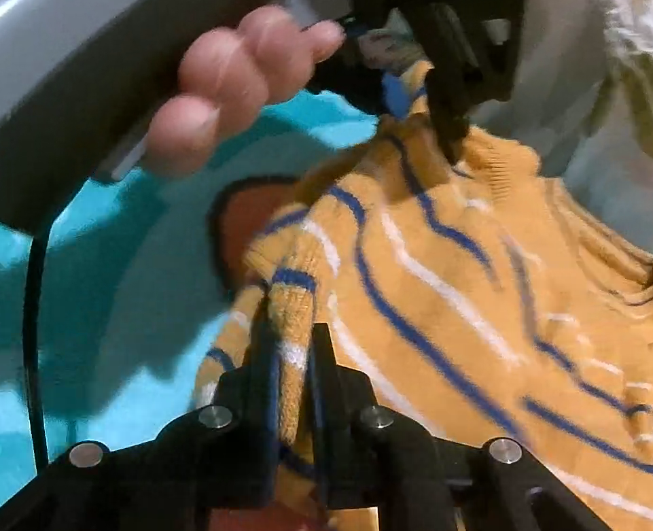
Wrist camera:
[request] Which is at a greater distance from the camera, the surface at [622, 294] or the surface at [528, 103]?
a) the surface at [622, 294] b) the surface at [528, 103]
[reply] b
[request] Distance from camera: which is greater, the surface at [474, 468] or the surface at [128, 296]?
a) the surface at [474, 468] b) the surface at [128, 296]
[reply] b
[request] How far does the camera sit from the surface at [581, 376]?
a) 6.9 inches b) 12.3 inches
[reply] a
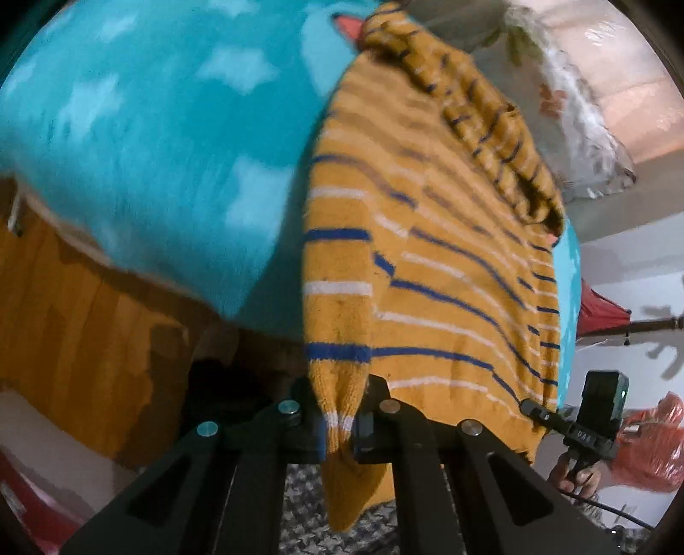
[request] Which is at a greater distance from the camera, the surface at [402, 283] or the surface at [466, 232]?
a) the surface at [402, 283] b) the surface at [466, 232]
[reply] b
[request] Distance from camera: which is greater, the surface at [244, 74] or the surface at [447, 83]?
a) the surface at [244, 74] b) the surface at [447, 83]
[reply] b
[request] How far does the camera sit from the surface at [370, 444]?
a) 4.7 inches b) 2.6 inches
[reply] b
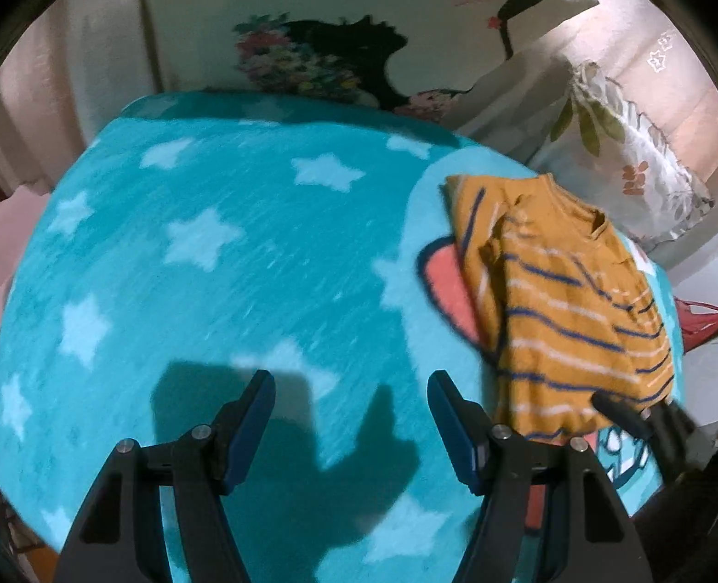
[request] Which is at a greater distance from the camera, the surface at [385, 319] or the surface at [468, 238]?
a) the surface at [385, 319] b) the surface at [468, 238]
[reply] b
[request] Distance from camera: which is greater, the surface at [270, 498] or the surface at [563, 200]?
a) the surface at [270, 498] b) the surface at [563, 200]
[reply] b
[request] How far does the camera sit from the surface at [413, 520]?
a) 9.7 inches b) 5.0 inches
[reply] b
